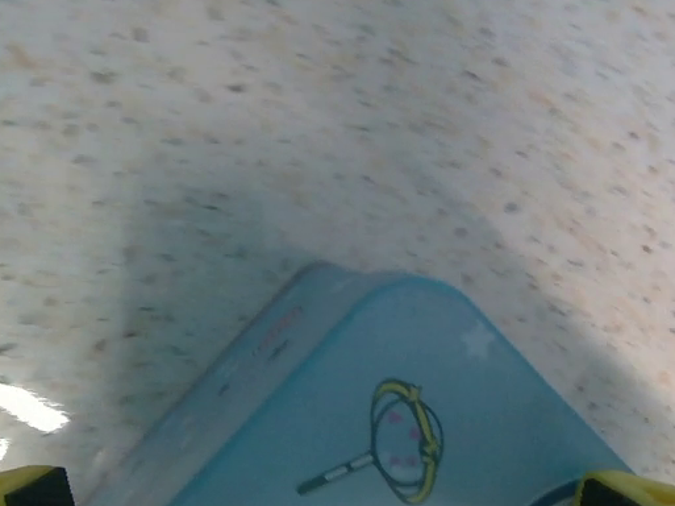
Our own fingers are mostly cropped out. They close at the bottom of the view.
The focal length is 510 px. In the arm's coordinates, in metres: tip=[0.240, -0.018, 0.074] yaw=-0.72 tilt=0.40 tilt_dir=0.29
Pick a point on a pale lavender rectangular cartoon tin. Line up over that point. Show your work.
Pale lavender rectangular cartoon tin: pixel (386, 465)
Going straight down, the gripper lands at: (318, 494)
Offset right in the image ≈ 0.009 m
Offset up in the image ≈ 0.009 m
Image right, in the arm's axes = (cos(yaw), sin(yaw)) = (cos(-0.72), sin(-0.72)) = (0.752, -0.659)
Image up, in the arm's axes = (-sin(yaw), cos(yaw)) = (0.659, 0.752)
Move = offset right * image right + offset up * image up = 0.009 * (0.752, -0.659) + 0.009 * (0.659, 0.752) = (0.013, 0.001) m
Target = tip + move = (0.240, -0.018) + (0.013, 0.001) = (0.253, -0.017) m
Length of the move = sqrt(0.013^2 + 0.001^2) = 0.013 m
Lined up before moving (within 0.02 m)? 0.013 < 0.02, so yes
